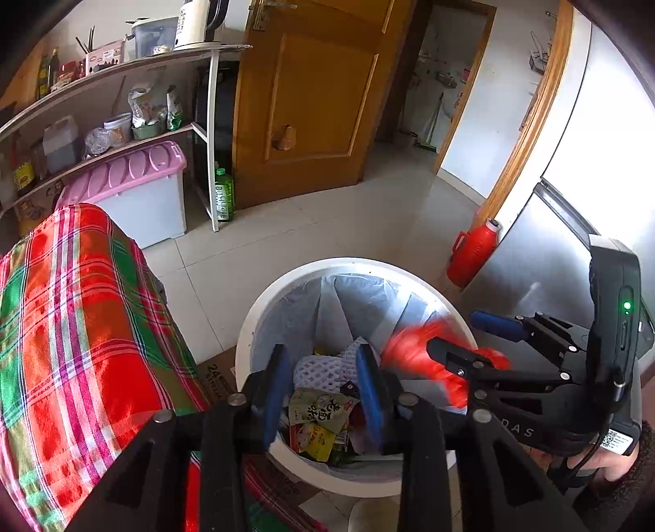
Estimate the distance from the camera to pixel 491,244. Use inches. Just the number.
31.8

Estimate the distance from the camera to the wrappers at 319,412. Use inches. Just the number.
10.9

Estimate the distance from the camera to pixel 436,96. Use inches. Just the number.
92.1

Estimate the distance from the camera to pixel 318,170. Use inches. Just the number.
46.9

